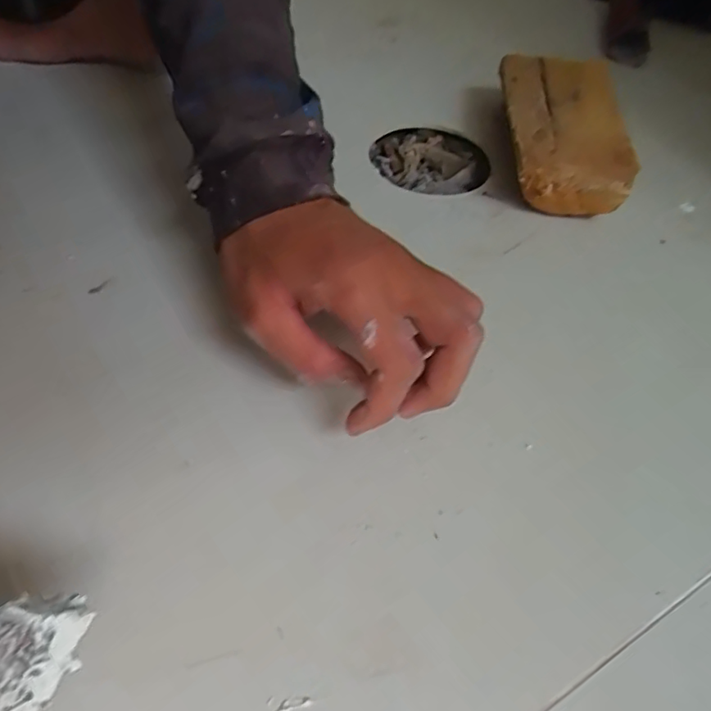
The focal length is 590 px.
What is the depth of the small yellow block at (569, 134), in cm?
43.2
